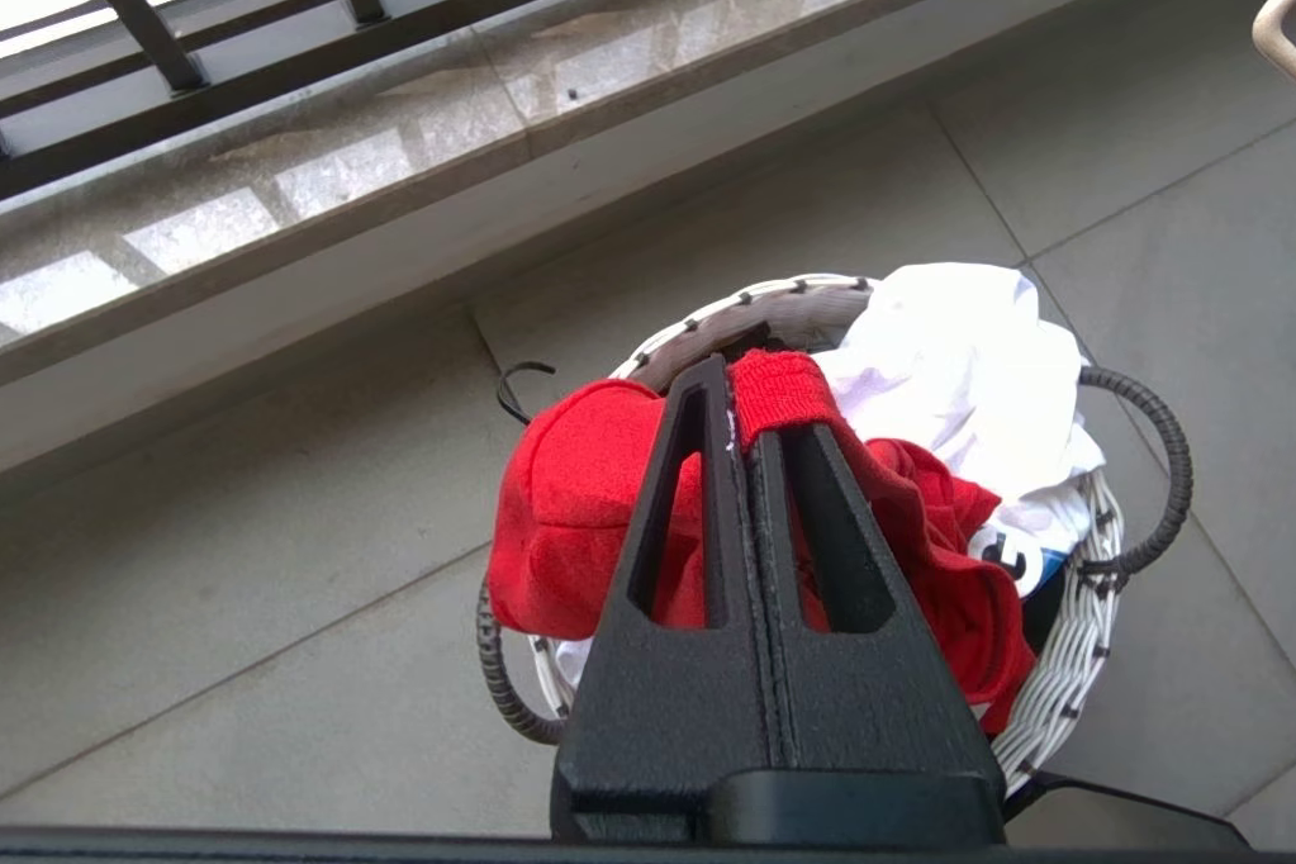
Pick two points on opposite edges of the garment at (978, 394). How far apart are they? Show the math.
True span ~ 20.1 cm
Edges: (878, 286), (1089, 515)
Span in pixels = sqrt((1089 - 878)**2 + (515 - 286)**2) = 311 px
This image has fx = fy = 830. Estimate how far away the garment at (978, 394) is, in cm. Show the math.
Depth = focal length * true span / span in pixels = 830 * 20.1 / 311 = 53.6 cm
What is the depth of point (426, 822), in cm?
76.6
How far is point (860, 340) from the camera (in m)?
0.542
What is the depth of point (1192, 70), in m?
1.051
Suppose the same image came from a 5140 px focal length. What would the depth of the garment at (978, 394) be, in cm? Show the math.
Depth = focal length * true span / span in pixels = 5140 * 20.1 / 311 = 332.2 cm
